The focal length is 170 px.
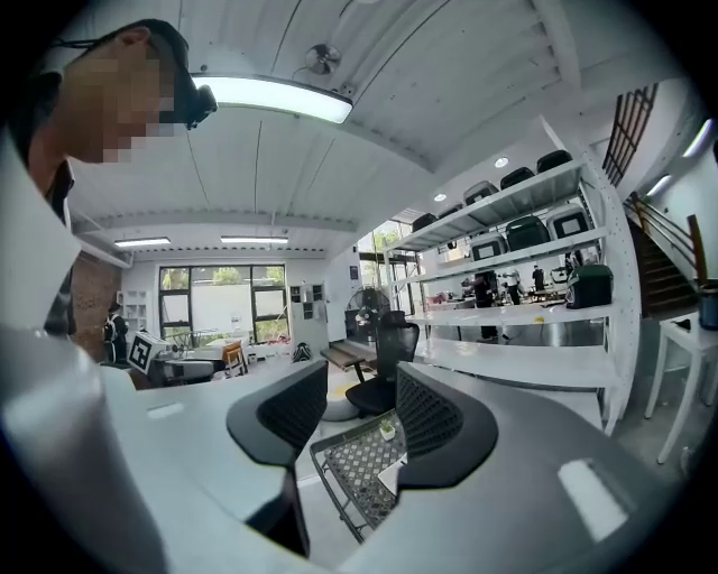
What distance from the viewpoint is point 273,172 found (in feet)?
5.559

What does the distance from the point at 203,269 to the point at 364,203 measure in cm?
437.9

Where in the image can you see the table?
(357,470)

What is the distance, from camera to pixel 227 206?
2.086 meters

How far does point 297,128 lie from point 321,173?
2.256ft

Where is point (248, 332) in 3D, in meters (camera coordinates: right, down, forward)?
(-2.904, 1.343, 3.845)

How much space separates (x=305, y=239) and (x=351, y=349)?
283.1cm

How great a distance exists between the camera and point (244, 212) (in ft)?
7.667

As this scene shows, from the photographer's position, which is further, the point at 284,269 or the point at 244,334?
the point at 284,269

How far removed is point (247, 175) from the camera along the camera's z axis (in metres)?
1.637

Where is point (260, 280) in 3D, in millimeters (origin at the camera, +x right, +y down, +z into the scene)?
(-2760, -4, 4318)

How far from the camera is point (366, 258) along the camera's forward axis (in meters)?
6.099

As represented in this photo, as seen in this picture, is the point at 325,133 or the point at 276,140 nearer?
the point at 325,133

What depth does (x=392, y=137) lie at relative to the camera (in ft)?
4.698

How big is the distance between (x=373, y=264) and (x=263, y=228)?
13.195ft

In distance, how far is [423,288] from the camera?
221.5 centimetres

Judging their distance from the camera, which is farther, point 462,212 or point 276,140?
point 276,140

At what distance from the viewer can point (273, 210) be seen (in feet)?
8.031
